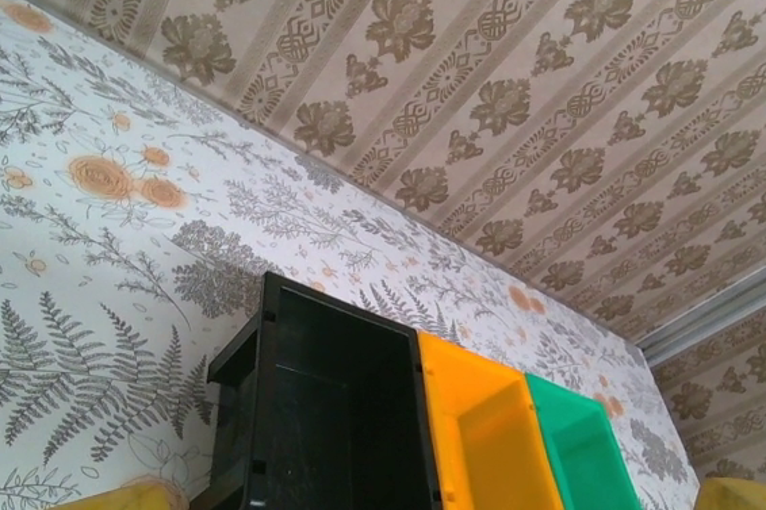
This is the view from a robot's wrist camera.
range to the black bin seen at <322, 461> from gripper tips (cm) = 28.5
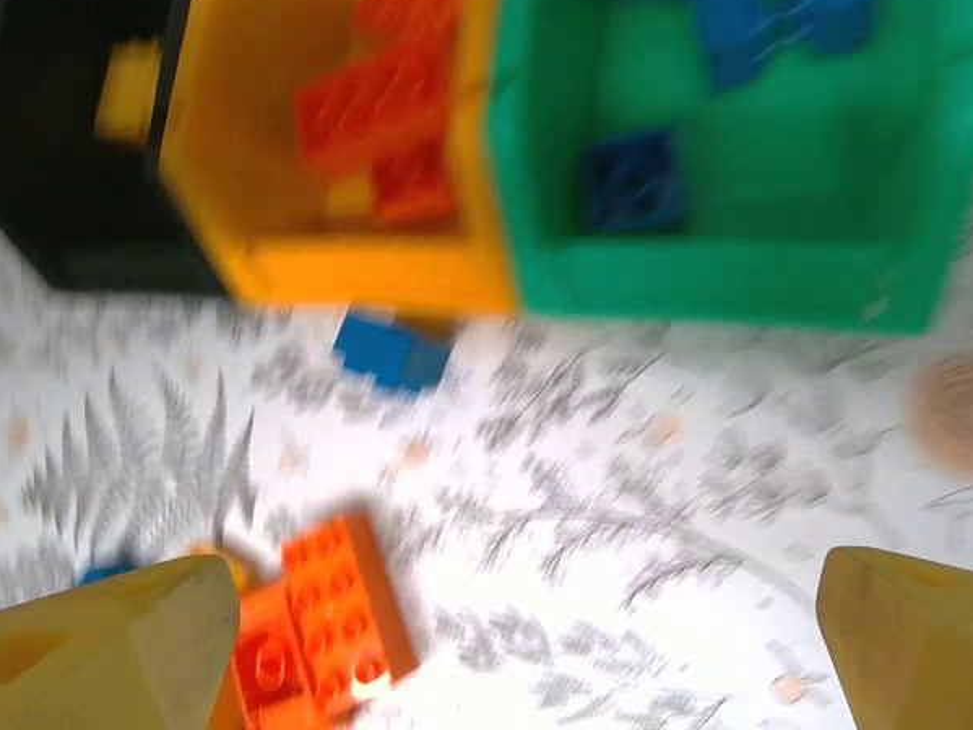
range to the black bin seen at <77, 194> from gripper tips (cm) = 31.6
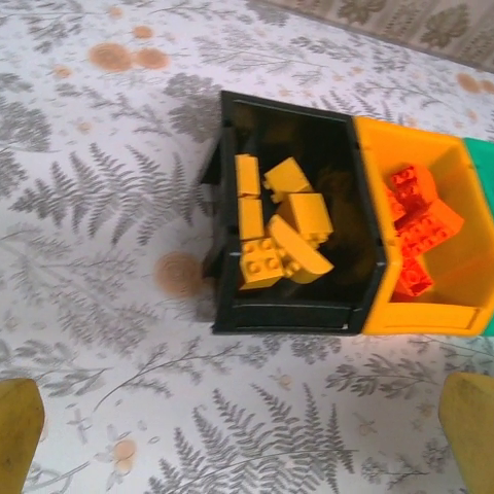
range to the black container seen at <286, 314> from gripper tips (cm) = 19.9
